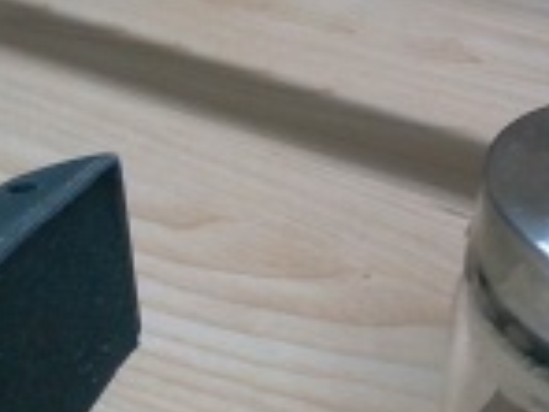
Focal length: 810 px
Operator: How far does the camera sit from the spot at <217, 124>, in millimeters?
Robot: About 338 mm
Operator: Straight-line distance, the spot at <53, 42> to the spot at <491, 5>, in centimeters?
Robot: About 22.4 cm
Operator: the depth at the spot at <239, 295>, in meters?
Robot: About 0.257 m
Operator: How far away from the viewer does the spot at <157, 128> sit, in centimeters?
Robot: About 33.8 cm
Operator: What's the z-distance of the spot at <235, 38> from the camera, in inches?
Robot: About 15.8 in
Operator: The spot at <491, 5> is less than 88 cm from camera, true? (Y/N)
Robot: Y
